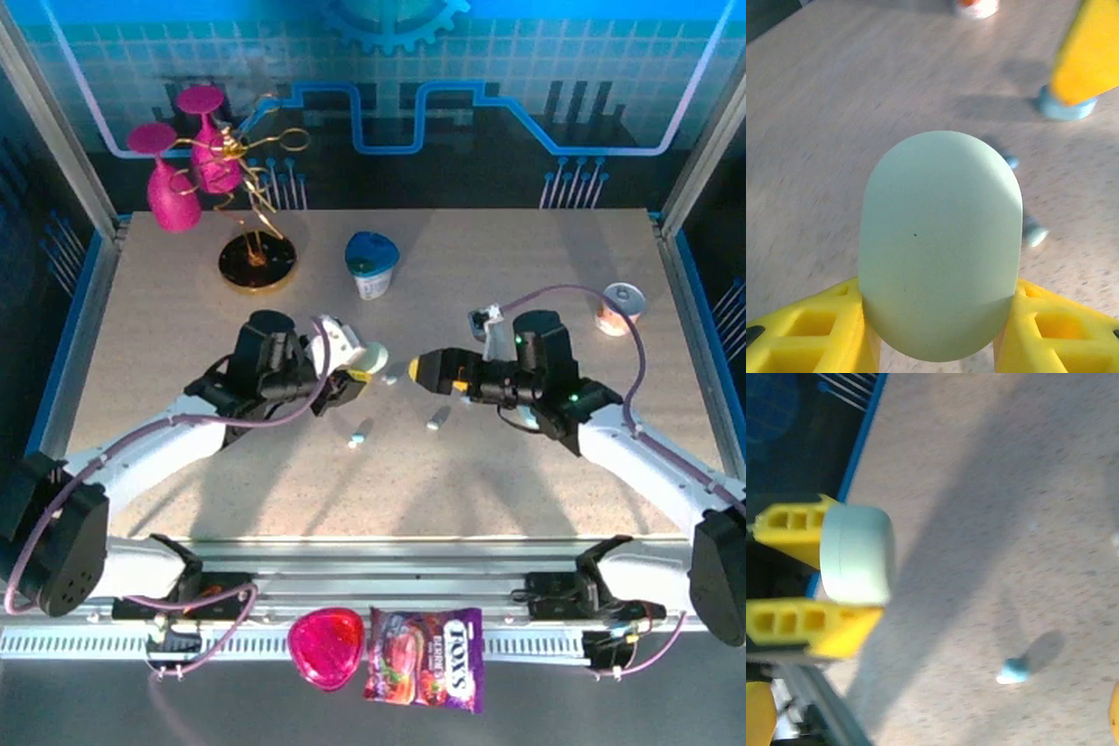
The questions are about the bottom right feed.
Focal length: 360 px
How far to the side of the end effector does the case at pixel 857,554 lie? 3.3 centimetres left
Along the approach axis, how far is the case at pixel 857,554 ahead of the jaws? 6.3 centimetres
